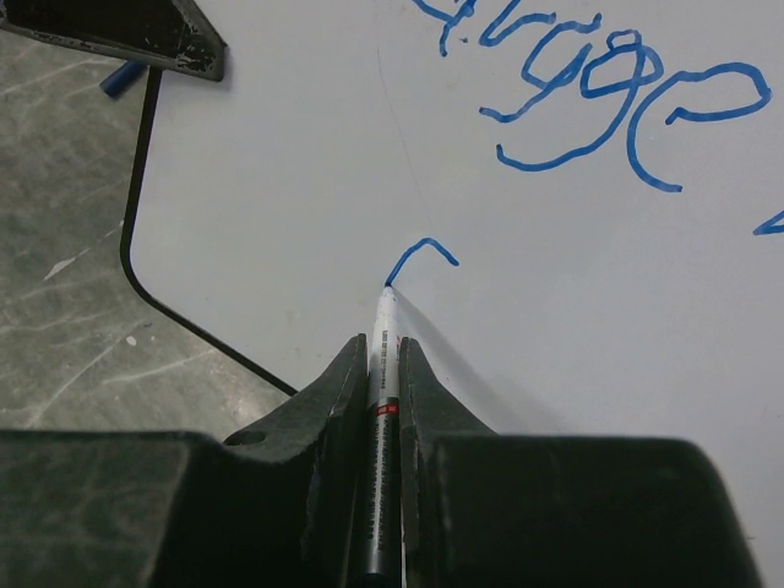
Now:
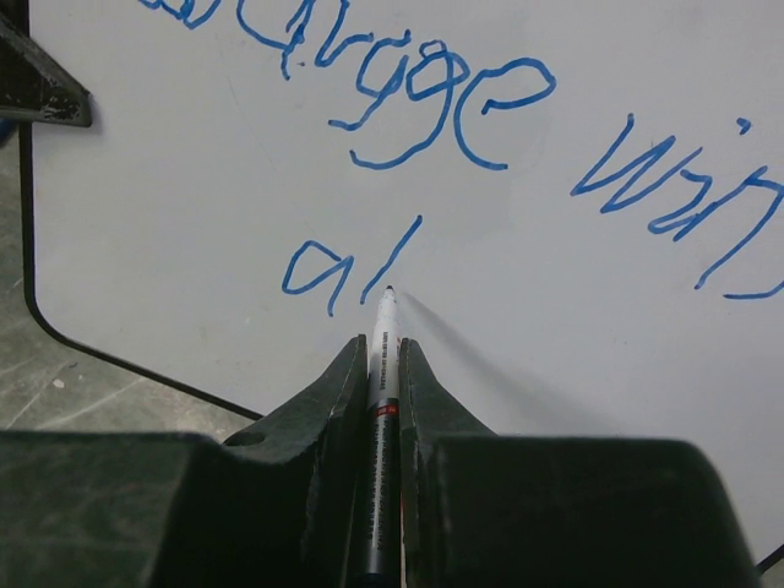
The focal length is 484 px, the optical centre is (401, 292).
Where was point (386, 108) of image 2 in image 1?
[551, 102]
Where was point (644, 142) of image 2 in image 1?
out of view
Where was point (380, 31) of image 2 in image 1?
[565, 12]
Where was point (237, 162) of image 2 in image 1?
[366, 140]
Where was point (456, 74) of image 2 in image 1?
[645, 72]
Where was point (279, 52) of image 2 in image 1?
[442, 23]
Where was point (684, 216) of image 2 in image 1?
out of view
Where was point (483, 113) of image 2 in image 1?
[667, 122]
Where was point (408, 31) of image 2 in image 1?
[599, 15]
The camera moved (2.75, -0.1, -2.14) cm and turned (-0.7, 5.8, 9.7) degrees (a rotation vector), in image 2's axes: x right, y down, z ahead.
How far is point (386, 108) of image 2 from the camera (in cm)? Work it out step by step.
In image 1: (551, 102)
Lens distortion: small
With the camera's turn undone = (551, 102) rotated by (0.7, -5.8, -9.7) degrees = (466, 81)
Disparity in x = 466 - 386 = 80 px
Pixels from centre = 466 - 401 = 65 px
Depth = (focal length * move right - pixels from centre * move ahead) / disparity = (484 * 2.75 - 65 * (-2.14)) / 80 = (1331 - (-139.1)) / 80 = 1470.1 / 80 = 18.4 cm
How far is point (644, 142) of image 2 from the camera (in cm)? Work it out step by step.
In image 1: out of view, so can't triangulate
Depth by eye ~ 17.4 cm
